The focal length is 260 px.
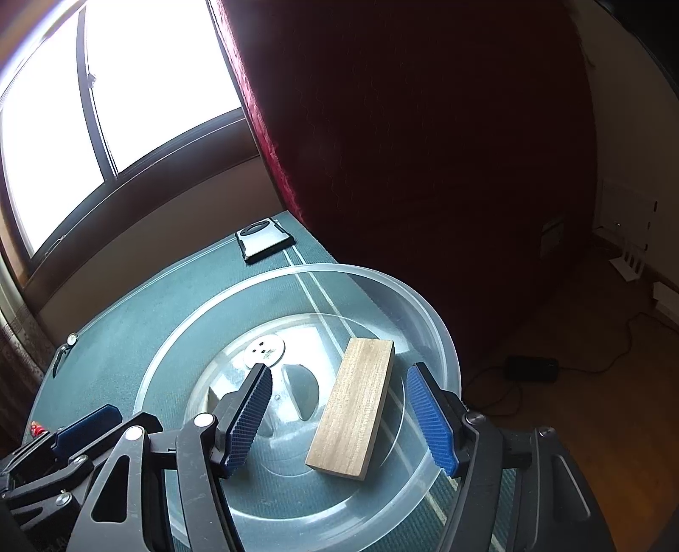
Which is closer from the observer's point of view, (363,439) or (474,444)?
(474,444)

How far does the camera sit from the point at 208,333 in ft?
0.71

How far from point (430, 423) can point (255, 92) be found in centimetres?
46.0

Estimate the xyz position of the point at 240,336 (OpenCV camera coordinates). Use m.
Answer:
(-0.092, 0.035, 0.227)

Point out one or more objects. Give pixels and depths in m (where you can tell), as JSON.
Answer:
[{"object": "clear plastic bowl", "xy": [440, 335]}, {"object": "black phone", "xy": [263, 238], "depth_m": 0.389}, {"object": "light wooden block", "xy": [354, 403], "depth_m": 0.138}]

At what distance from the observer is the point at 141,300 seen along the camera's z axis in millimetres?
372

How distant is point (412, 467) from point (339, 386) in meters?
0.06

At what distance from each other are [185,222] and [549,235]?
3.914ft

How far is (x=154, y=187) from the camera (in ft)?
1.62

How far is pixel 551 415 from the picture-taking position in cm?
58.8

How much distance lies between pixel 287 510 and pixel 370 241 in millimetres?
446

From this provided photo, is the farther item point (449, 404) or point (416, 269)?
point (416, 269)

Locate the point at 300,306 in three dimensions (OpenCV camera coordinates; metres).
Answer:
(-0.038, 0.007, 0.241)

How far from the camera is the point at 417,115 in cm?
39.2

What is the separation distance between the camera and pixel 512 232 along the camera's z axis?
2.063 feet

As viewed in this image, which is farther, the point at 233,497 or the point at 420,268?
the point at 420,268

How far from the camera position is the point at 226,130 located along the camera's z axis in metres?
0.50

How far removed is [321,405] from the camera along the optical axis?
0.512ft
